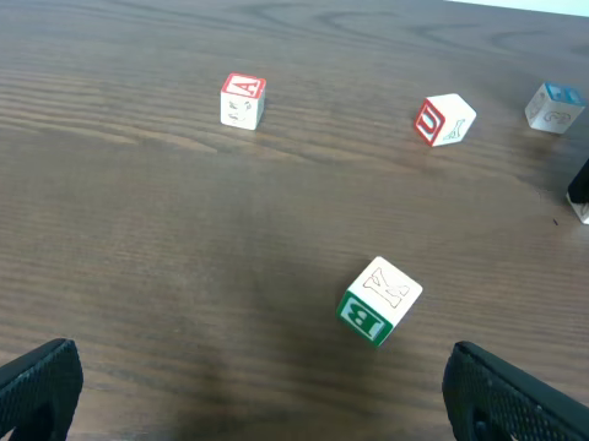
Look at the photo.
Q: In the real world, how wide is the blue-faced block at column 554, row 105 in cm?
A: 4.1 cm
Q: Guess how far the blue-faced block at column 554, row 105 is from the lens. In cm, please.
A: 34.1 cm
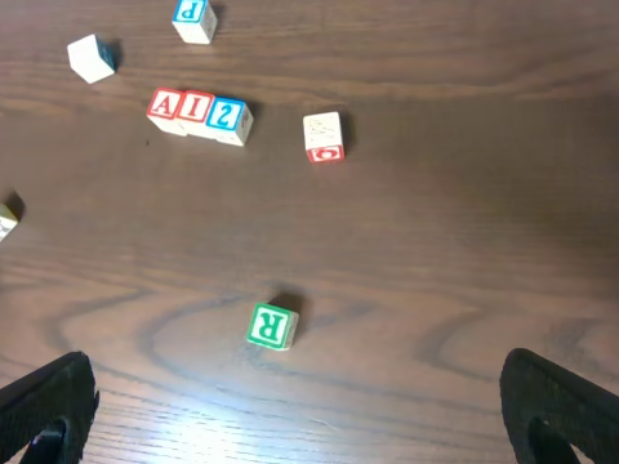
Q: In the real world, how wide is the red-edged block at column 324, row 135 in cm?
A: 3.0 cm
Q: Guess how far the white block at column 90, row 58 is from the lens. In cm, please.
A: 41.2 cm
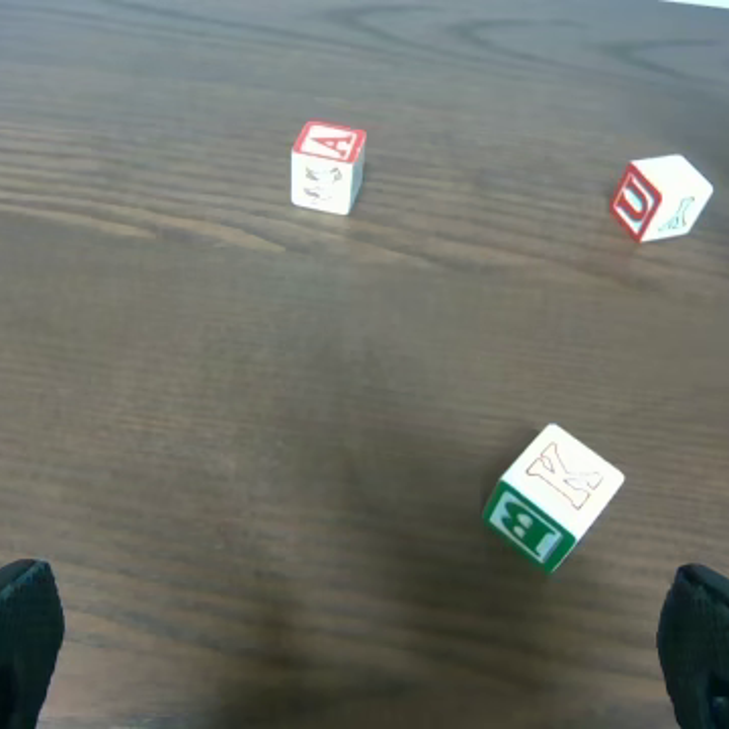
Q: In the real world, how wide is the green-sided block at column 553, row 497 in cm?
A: 3.0 cm
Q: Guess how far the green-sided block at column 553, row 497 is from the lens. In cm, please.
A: 20.3 cm
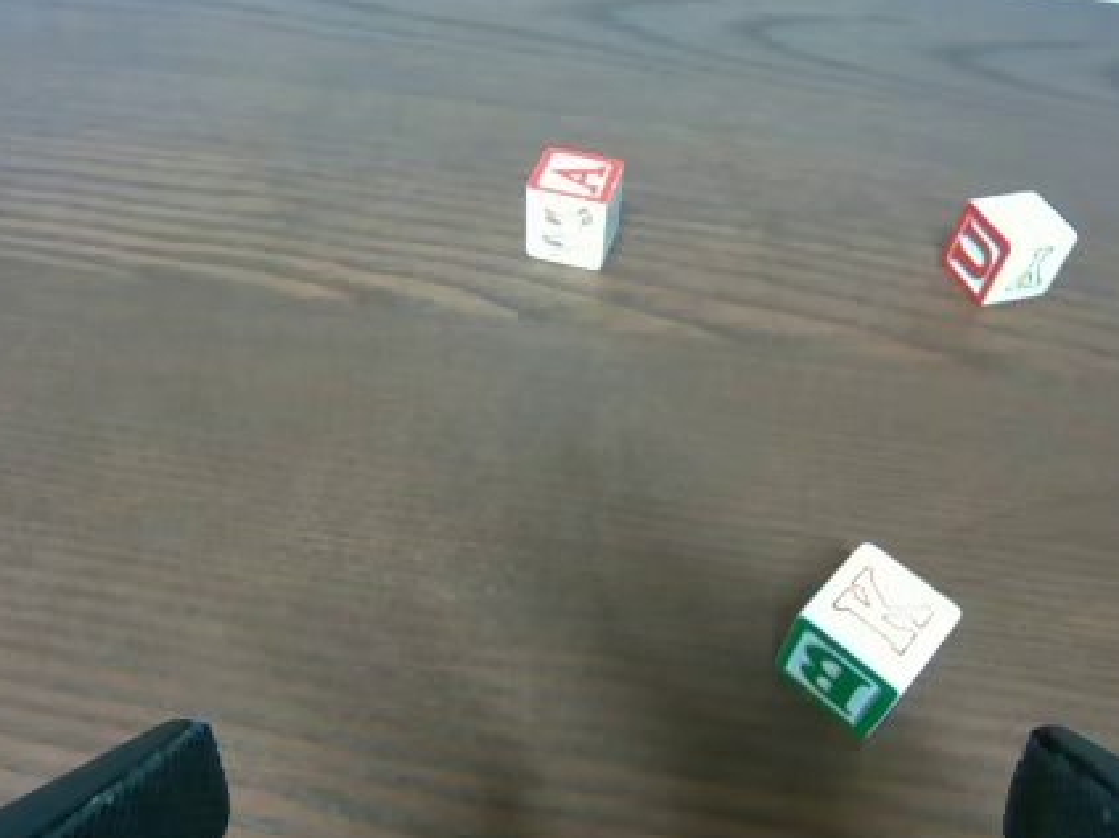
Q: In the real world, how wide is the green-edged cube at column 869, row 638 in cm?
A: 3.0 cm
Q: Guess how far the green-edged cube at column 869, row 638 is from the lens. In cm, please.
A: 20.3 cm
